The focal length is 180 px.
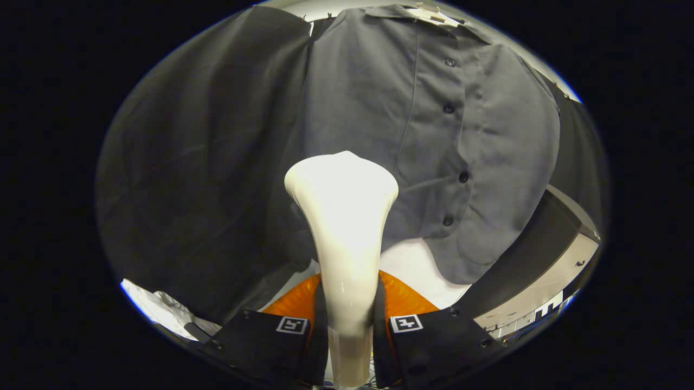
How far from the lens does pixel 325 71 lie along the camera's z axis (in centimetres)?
18.7

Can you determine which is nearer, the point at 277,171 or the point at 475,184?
the point at 475,184

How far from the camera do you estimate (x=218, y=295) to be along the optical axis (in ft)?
1.982

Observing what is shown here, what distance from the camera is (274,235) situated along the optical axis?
0.992 meters

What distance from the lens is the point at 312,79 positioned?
0.192 m

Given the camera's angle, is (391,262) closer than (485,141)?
No

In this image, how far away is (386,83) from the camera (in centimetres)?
19.0

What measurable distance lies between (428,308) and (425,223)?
18.7cm

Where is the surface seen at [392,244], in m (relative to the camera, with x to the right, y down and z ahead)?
(0.067, 0.079, 0.281)

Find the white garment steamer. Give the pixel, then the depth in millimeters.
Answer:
(342,227), 119 millimeters

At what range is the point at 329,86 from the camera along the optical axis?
0.199 metres

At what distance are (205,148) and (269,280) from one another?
40.41 inches

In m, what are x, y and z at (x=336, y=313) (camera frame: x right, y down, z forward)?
(-0.010, 0.083, 0.094)

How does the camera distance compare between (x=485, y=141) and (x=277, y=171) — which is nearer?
(x=485, y=141)

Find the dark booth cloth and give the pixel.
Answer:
(200, 162)

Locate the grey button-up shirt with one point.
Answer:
[434, 141]

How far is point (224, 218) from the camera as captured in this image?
0.612 meters

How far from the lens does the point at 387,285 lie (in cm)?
11.4

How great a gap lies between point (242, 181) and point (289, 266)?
0.811 metres

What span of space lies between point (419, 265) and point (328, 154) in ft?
0.844
